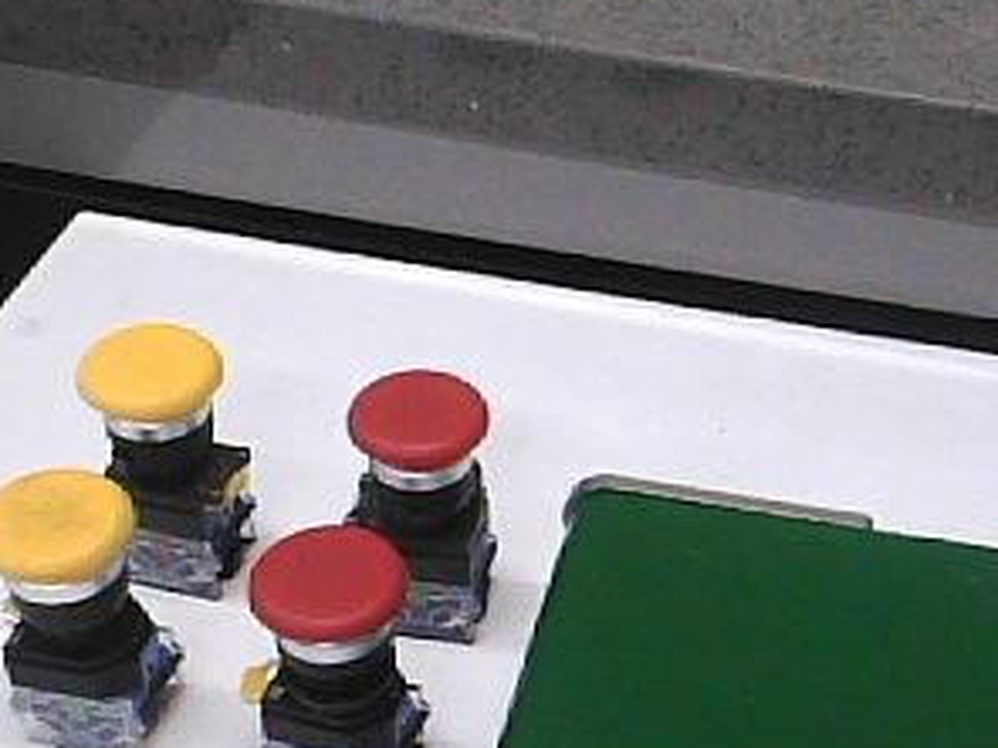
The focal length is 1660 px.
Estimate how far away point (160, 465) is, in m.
0.46
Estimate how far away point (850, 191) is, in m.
0.57
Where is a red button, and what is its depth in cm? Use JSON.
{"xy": [414, 421], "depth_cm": 44.4}
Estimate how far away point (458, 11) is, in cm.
56.7
